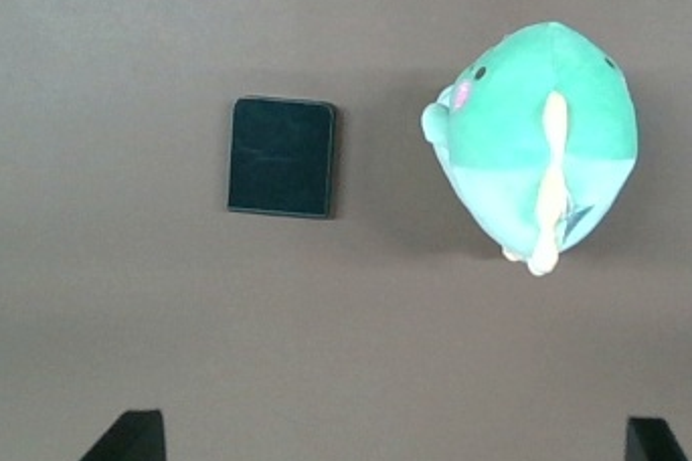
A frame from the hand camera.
**what depth is the plush toy at
Measure in centimetres.**
39.2 cm

**Looking at the picture, what's the actual width of the plush toy (centimetres)?**
11.1 cm

